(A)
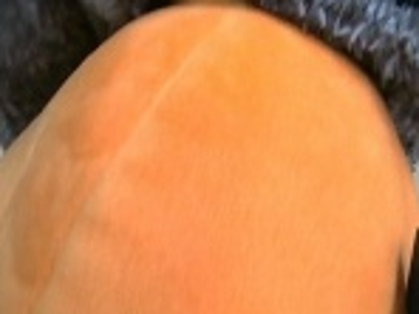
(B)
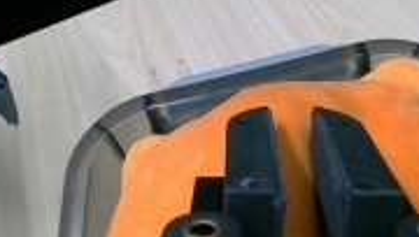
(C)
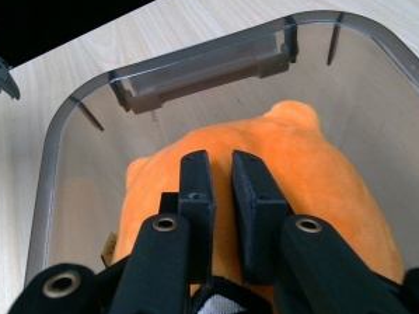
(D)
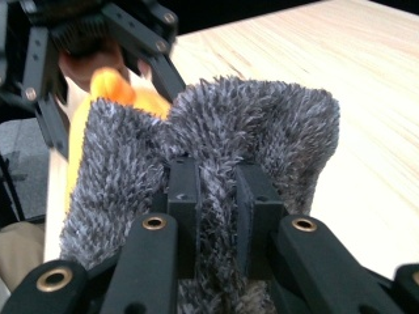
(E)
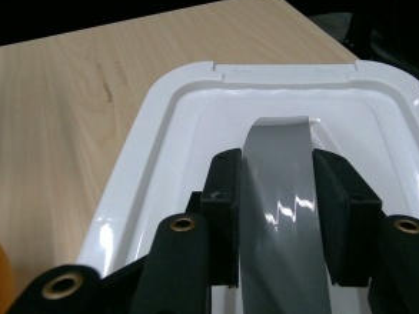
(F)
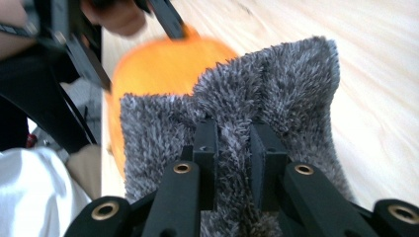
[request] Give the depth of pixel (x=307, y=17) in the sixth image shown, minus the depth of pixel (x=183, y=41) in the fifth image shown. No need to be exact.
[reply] -7 in
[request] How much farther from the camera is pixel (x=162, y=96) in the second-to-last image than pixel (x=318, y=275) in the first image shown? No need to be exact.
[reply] 4 in
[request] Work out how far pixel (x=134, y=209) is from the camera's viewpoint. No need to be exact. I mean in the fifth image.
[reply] 5 in
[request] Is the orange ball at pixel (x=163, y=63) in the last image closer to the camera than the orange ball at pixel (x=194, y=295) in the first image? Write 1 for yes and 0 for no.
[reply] 0
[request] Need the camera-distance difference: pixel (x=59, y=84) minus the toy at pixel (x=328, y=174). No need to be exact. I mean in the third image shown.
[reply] 10 in
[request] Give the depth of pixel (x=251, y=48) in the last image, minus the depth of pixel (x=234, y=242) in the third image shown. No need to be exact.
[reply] 8 in
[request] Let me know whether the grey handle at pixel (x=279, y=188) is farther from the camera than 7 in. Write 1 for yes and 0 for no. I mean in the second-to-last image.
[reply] 0
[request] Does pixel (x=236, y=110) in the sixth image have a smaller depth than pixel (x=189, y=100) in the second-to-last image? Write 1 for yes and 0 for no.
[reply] 1
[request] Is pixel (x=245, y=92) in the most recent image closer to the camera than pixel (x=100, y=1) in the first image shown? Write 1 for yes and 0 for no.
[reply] 1
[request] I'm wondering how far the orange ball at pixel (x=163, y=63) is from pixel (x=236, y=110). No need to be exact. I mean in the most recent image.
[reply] 3 in
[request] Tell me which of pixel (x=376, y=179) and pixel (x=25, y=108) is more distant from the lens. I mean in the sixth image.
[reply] pixel (x=25, y=108)
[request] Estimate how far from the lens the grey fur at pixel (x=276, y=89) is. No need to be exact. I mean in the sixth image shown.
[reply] 4 in
